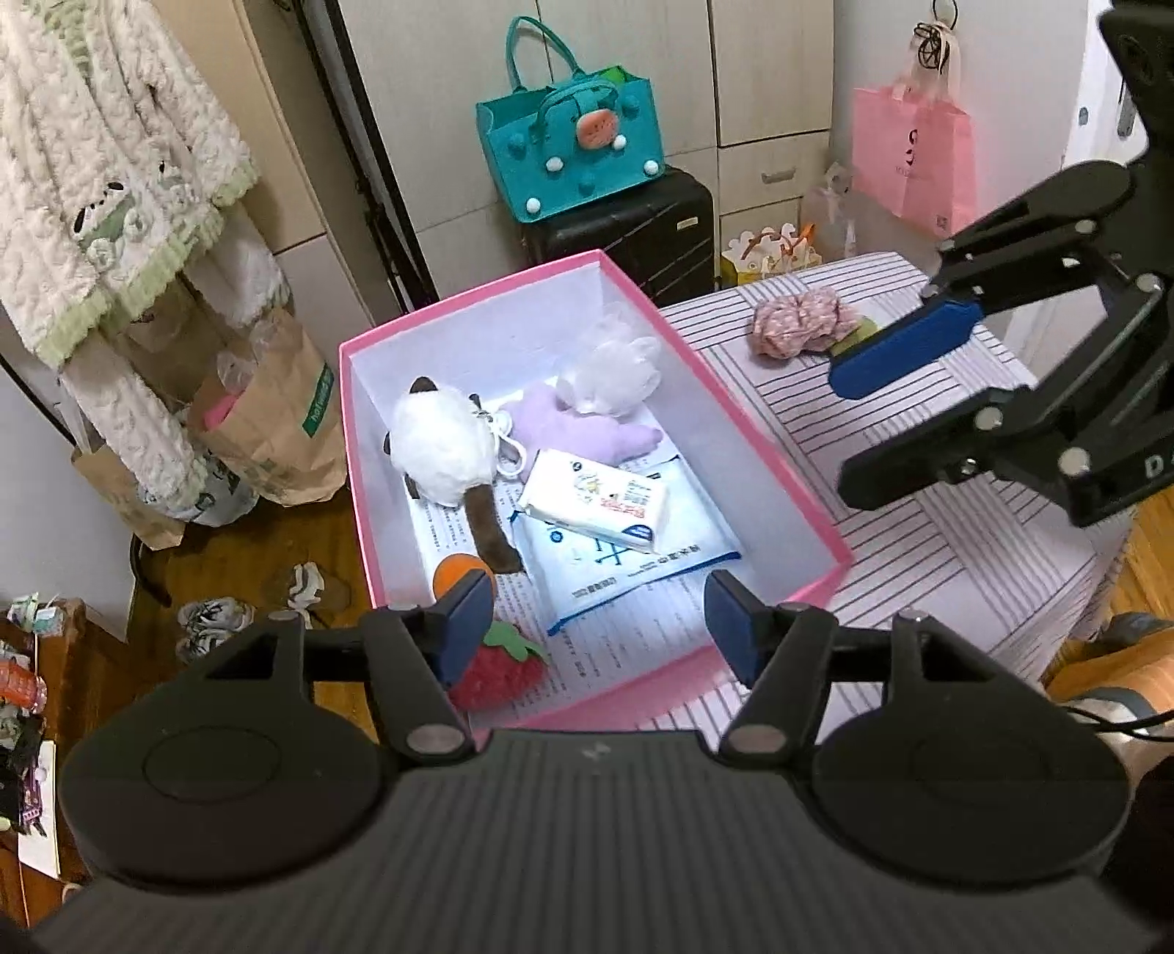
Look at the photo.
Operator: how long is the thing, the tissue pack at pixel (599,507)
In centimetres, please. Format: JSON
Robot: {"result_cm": 8.6}
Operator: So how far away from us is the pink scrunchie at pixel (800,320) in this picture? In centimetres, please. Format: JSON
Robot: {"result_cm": 40.4}
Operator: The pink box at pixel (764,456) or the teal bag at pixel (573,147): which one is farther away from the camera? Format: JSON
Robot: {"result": "teal bag"}
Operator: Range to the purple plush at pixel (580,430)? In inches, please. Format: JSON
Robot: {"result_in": 14.8}
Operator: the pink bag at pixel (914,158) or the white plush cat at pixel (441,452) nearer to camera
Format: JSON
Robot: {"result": "white plush cat"}
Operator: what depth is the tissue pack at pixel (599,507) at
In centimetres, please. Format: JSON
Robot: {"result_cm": 32.7}
